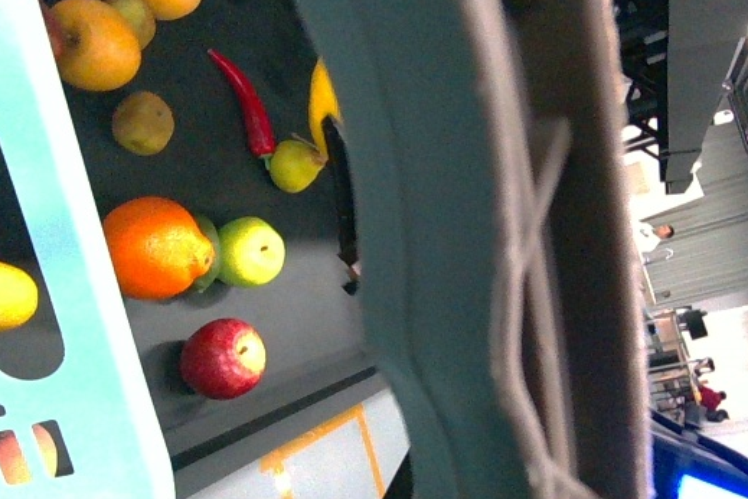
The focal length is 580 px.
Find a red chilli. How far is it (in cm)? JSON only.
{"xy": [260, 133], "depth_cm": 74.2}
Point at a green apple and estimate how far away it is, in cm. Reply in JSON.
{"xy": [252, 251], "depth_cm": 60.8}
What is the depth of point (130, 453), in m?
0.20
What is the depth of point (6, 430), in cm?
21.5
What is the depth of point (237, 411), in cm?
60.6
